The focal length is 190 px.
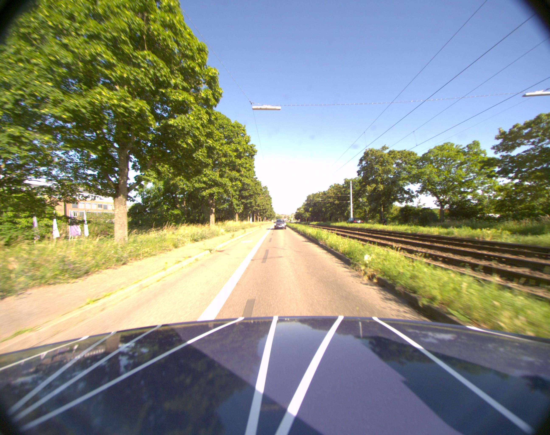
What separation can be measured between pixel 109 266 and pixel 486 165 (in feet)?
97.4

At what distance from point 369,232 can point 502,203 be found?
56.9 ft

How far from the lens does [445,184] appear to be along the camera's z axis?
25055 millimetres

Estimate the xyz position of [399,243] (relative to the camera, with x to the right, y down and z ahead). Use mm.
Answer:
(6216, 1196, 9710)

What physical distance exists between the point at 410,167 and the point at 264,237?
945 inches

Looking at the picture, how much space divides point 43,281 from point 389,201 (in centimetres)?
3692

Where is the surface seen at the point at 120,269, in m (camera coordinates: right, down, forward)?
(-5.00, 1.61, 6.22)

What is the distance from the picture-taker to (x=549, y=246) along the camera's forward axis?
286 inches

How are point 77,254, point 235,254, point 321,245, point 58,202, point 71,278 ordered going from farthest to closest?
point 58,202
point 321,245
point 235,254
point 77,254
point 71,278

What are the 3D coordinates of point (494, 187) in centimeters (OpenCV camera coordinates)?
(2757, -403, 2434)

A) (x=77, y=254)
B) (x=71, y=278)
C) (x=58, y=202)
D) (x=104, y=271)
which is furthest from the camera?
(x=58, y=202)

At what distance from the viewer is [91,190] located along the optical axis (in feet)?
33.0

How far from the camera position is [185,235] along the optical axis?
1140cm

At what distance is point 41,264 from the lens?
17.0 feet

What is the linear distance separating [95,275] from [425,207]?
41.4m

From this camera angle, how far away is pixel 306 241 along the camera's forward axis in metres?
13.5

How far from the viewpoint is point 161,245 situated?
9.07 metres

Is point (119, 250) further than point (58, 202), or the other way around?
point (58, 202)

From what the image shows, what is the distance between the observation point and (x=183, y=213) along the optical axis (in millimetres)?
24039

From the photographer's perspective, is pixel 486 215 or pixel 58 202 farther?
pixel 486 215

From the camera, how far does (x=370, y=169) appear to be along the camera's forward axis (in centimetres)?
3366

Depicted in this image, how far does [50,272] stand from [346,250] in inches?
348

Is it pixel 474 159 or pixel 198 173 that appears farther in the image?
pixel 474 159
